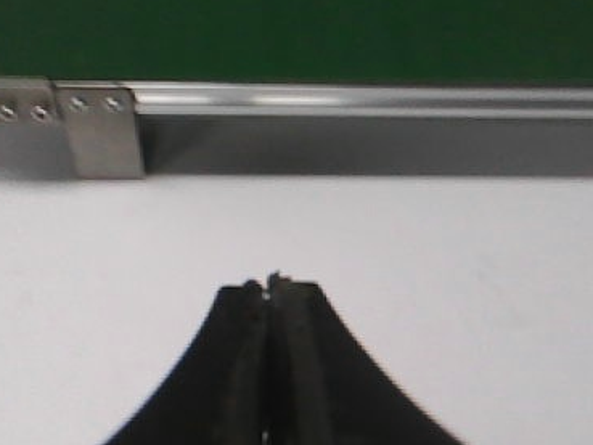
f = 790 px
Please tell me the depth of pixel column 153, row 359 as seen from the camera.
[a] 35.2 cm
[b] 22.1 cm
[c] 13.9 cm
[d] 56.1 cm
a
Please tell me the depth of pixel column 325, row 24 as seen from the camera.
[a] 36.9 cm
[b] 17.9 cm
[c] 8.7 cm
a
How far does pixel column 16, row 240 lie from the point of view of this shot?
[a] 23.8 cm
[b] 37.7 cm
b
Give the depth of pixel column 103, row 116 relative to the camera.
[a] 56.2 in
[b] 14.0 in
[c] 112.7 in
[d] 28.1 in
b
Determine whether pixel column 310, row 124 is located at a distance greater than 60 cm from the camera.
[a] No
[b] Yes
a
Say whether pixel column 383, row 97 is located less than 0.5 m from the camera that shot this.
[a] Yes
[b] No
a
